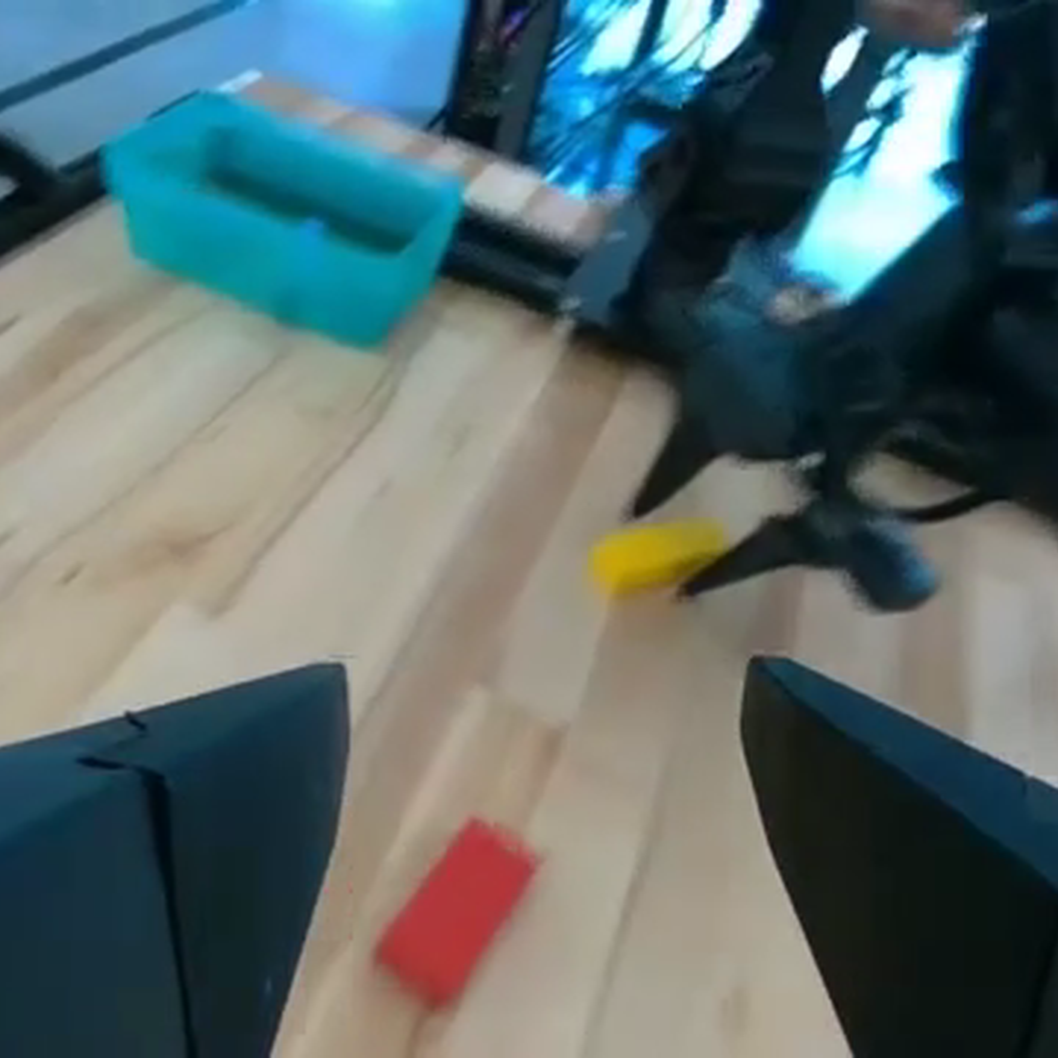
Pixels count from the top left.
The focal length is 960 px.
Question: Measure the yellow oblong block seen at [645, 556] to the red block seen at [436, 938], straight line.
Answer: Approximately 22.1 cm

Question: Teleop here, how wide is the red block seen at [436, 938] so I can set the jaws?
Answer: Approximately 3.0 cm

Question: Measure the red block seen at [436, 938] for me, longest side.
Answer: Approximately 6.3 cm

